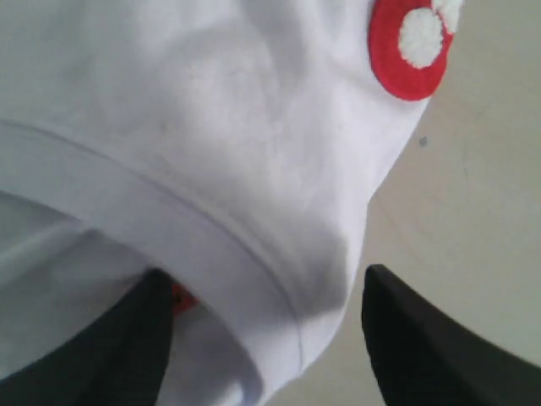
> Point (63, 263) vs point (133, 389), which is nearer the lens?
point (133, 389)
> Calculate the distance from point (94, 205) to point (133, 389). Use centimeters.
4.4 cm
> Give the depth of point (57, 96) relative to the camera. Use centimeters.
10.8 cm
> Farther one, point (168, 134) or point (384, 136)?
point (384, 136)
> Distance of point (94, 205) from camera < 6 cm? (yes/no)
no
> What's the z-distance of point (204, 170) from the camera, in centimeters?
11.1 cm
